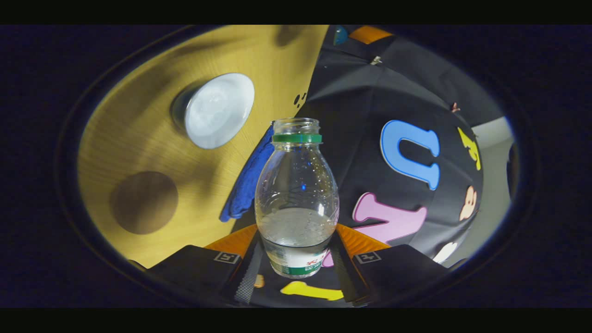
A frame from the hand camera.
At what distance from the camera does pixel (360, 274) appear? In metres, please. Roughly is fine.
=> 0.06 metres
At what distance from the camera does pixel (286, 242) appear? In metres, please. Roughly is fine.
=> 0.10 metres
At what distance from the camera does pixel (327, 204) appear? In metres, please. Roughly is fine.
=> 0.10 metres
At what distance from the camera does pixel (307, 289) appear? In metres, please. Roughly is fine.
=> 0.41 metres
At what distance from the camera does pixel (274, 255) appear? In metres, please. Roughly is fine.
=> 0.12 metres
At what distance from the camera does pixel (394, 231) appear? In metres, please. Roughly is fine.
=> 0.43 metres
